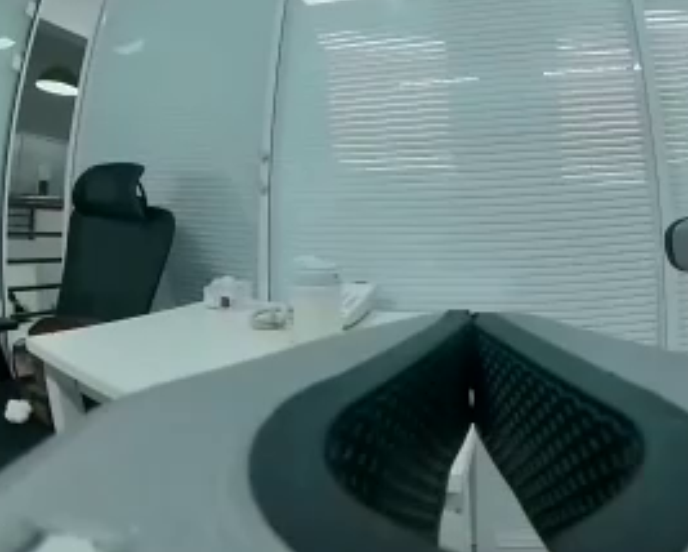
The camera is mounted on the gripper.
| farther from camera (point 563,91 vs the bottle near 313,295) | point 563,91 |
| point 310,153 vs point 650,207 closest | point 650,207 |
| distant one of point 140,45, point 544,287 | point 140,45 |
